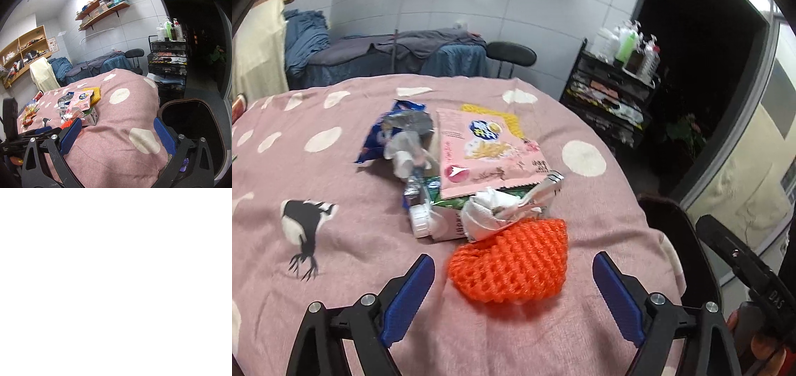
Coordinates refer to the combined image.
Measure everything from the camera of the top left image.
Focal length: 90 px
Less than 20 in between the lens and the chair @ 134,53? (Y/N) N
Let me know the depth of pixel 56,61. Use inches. Pixel 56,61 sits about 81 in away.
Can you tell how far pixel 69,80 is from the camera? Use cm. It's about 162 cm away.
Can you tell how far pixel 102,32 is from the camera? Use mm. Roughly 1402 mm.
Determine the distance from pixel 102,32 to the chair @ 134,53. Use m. Somewhere around 0.81 m.
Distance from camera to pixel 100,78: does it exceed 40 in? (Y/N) N
